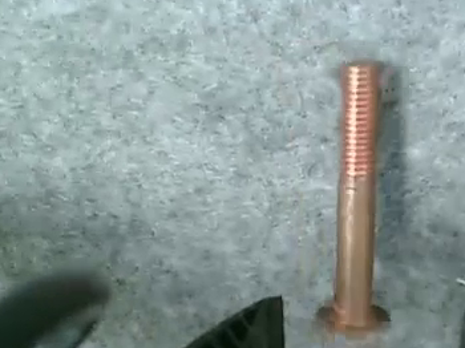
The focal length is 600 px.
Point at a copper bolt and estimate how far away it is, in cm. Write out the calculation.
Pixel: (352, 315)
Opposite edges: (352, 64), (352, 336)
Apparent span = 336 - 64 = 272 px
True span ≈ 7.5 cm
Depth = focal length · true span / apparent span = 600 · 7.5 / 272 = 16.5 cm
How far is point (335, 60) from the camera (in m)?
0.149
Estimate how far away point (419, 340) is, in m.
0.185
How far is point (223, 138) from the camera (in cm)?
16.4
